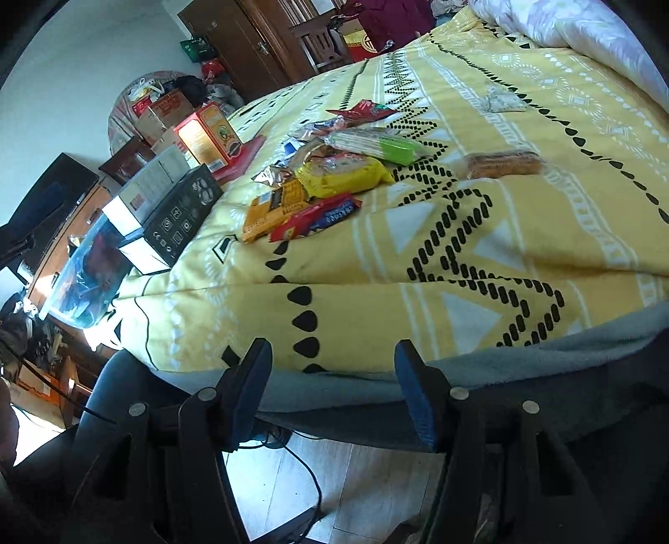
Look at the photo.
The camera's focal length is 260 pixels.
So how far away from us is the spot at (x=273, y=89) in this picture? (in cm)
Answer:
205.6
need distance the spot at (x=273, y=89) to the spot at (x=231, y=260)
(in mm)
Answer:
2689
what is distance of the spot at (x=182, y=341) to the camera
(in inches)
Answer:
9.3
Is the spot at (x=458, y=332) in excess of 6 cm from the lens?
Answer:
yep
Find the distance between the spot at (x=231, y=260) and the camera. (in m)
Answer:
0.237
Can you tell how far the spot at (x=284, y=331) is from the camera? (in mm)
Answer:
171
